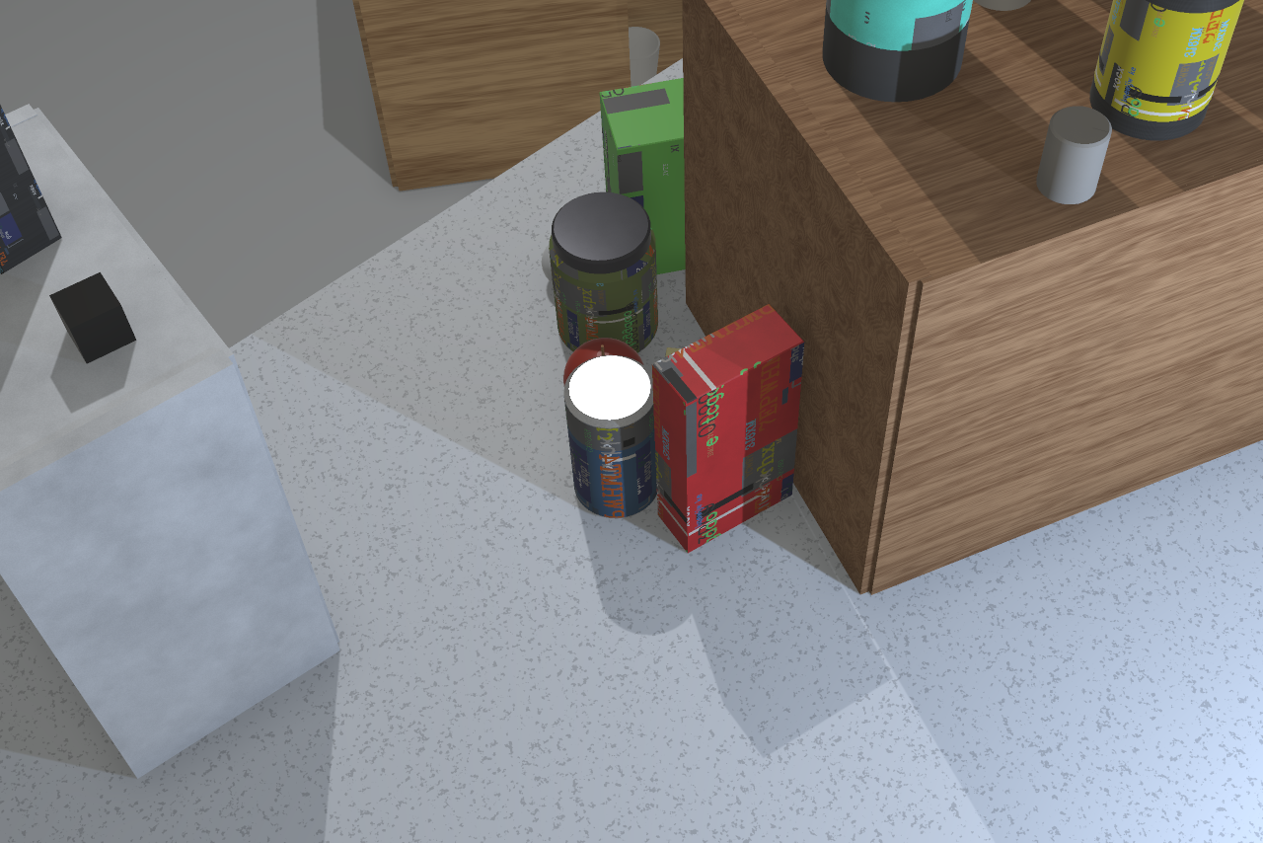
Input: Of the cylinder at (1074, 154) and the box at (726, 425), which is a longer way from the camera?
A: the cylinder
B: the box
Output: B: the box
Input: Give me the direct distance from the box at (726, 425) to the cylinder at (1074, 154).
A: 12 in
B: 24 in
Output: A: 12 in
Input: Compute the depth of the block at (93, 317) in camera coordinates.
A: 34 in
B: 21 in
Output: A: 34 in
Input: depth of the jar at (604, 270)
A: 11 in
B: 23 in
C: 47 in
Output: C: 47 in
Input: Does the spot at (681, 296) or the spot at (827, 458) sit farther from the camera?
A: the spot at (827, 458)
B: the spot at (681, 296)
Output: B: the spot at (681, 296)
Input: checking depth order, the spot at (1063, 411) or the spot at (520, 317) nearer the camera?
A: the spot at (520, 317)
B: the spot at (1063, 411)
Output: B: the spot at (1063, 411)
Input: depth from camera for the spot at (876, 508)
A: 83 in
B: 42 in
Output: B: 42 in
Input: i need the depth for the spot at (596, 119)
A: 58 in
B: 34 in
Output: A: 58 in
